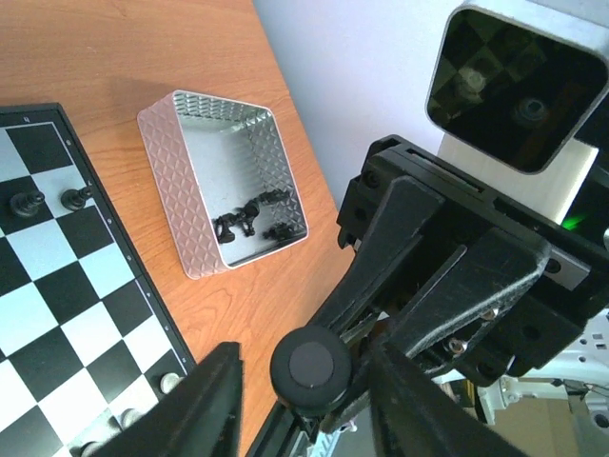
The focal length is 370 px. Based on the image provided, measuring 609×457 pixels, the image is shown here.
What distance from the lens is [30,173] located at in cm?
24.3

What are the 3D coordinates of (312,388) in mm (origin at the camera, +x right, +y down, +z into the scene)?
(2, 34, 79)

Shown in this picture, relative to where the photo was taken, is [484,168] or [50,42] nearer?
[484,168]

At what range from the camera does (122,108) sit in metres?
0.338

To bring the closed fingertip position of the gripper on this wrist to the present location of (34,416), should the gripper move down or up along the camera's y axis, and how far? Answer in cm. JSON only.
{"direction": "down", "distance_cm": 7.3}

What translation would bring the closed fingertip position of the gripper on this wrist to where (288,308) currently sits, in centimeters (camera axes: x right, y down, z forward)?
(-1.8, 6.9, 39.2)

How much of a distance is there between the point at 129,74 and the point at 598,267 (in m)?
0.385

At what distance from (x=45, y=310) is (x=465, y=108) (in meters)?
0.257

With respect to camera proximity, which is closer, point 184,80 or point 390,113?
point 184,80

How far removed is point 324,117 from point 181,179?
1.409 ft

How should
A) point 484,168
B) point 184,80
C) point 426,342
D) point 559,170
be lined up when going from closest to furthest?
point 426,342, point 559,170, point 484,168, point 184,80

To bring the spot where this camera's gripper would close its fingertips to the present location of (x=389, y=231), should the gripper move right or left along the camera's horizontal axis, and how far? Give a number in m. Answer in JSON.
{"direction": "right", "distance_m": 0.027}

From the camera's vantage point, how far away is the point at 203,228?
33.3 cm

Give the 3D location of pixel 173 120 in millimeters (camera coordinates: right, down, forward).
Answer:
(-112, -96, 326)

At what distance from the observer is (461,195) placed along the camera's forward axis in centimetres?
13.2

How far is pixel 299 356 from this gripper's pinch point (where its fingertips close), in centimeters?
1.5

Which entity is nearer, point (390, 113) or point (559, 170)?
point (559, 170)

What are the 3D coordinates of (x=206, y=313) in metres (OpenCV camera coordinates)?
(-0.094, 0.082, 0.365)

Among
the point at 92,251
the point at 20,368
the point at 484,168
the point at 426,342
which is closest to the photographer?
the point at 426,342

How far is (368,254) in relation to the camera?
0.118 metres

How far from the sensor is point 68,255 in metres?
0.251

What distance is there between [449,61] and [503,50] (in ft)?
0.050

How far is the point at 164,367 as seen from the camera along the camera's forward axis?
0.960ft

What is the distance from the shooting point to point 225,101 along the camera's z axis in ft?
1.308

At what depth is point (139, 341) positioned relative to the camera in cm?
28.0

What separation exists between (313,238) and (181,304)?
0.284 m

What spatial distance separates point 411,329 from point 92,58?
1.161 ft
